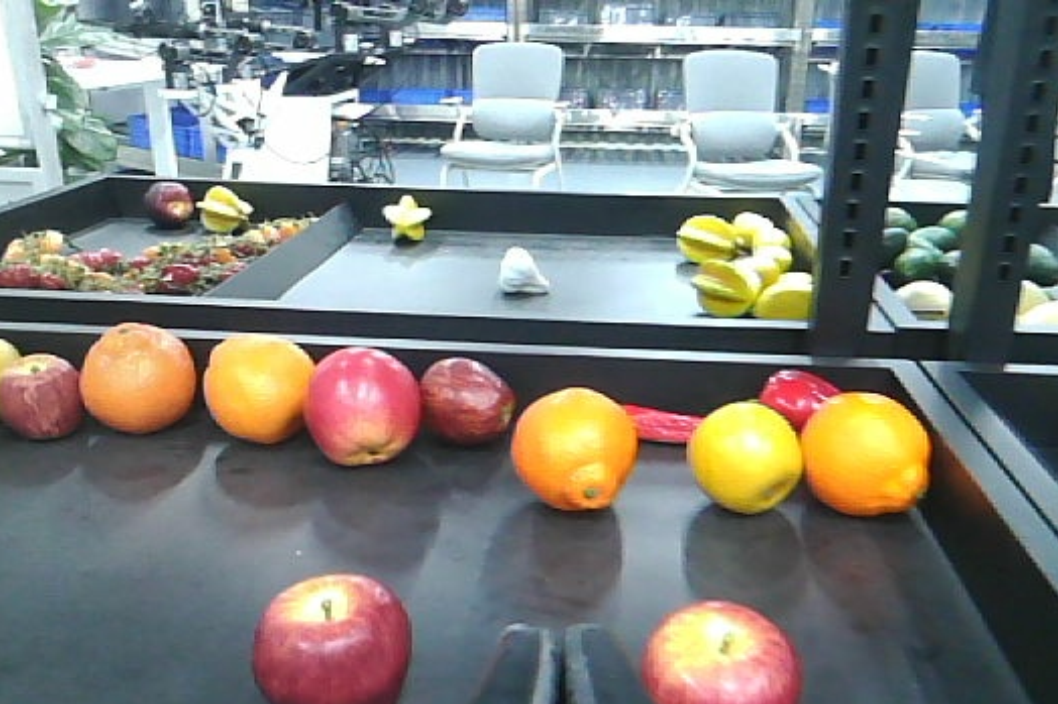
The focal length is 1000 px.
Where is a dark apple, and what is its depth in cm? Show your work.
Pixel: (334, 634)
Opposite edges: (253, 656), (410, 656)
Size in the image = 410 - 253 = 157 px
Physical size ≈ 7.7 cm
Depth = focal length * physical size / size in the image = 1000 * 7.7 / 157 = 49.0 cm
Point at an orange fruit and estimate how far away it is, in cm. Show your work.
Pixel: (572, 438)
Opposite edges: (511, 448), (637, 448)
Size in the image = 637 - 511 = 126 px
Physical size ≈ 9.4 cm
Depth = focal length * physical size / size in the image = 1000 * 9.4 / 126 = 74.6 cm
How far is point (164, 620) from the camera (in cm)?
62.0
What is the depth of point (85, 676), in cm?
56.7
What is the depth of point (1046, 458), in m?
0.867
